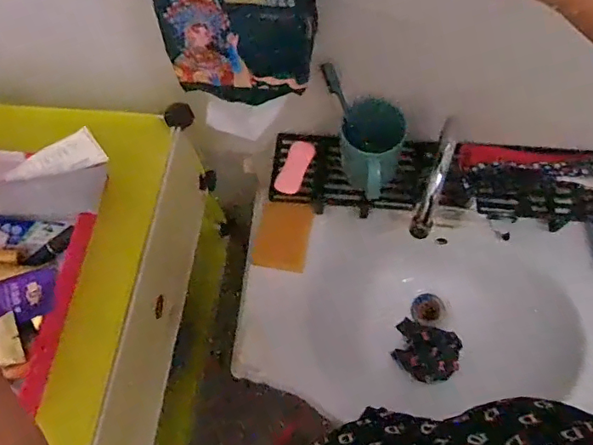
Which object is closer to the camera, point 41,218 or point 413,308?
point 41,218

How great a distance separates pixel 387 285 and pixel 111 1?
0.562 meters

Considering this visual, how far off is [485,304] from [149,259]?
50.3 cm

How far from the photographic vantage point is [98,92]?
71.2cm

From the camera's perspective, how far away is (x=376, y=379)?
30.47 inches

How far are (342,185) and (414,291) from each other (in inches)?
8.59

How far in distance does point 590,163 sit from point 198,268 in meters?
0.568

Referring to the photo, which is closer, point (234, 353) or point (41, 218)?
point (41, 218)

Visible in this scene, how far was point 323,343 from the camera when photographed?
30.01 inches

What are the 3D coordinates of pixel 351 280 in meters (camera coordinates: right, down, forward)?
(0.086, 0.090, 0.791)

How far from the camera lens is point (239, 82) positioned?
19.90 inches

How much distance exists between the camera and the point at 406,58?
91.3 cm

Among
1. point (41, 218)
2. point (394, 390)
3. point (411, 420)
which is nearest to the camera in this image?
point (411, 420)

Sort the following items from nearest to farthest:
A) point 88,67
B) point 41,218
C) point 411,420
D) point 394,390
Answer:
point 411,420, point 41,218, point 88,67, point 394,390

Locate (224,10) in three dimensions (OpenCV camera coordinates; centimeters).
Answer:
(-6.4, -18.8, 45.0)

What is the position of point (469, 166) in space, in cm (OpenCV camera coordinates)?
(23.9, -7.8, 69.9)

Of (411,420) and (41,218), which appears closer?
(411,420)

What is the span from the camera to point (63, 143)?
56.8 centimetres

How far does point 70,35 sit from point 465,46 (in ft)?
2.022

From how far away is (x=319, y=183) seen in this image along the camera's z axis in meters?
0.723

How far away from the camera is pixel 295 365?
2.418 ft

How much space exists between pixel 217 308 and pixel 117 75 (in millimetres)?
362

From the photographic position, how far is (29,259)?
22.25 inches
